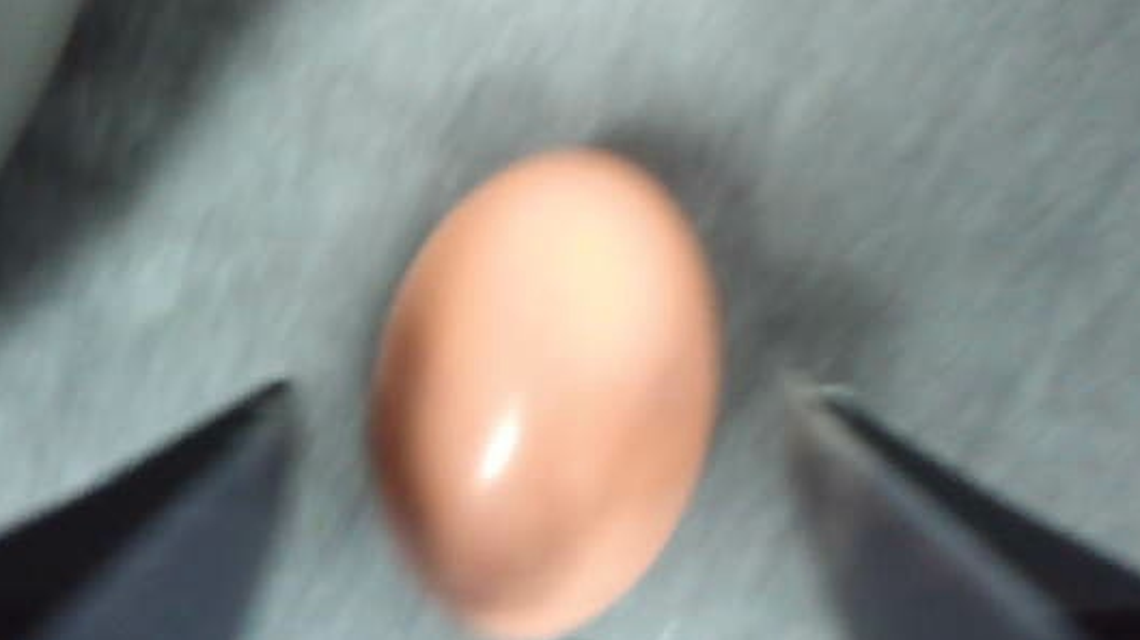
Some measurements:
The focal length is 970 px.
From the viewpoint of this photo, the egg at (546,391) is 112 mm away.
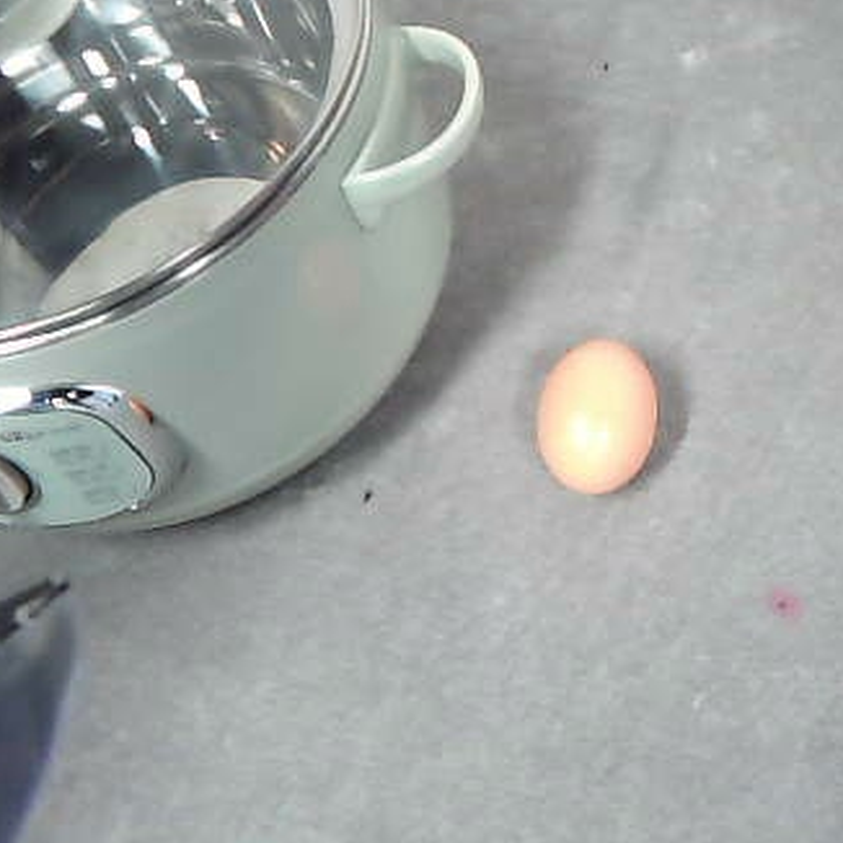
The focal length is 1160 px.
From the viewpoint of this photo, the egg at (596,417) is 405 mm away.
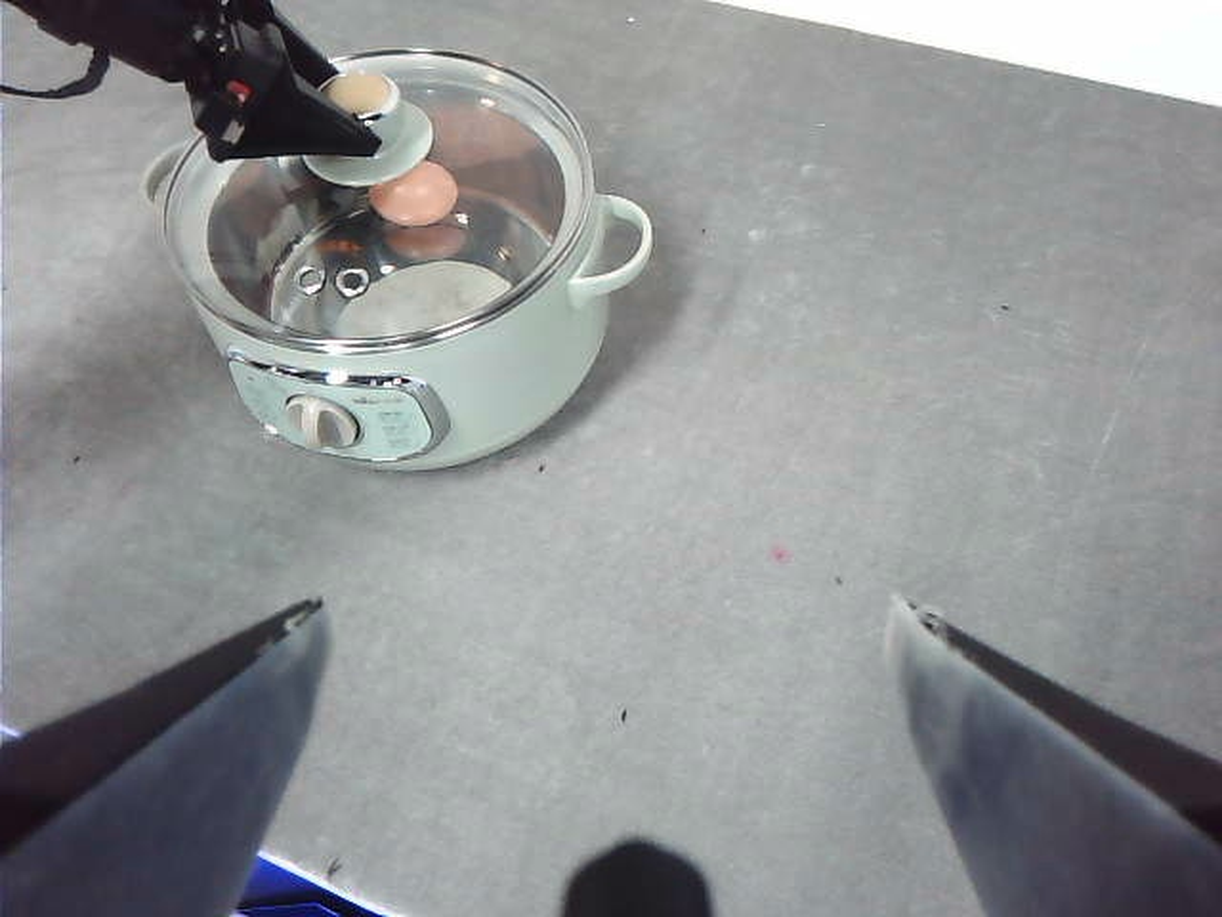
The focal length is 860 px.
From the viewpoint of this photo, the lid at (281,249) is 547 mm away.
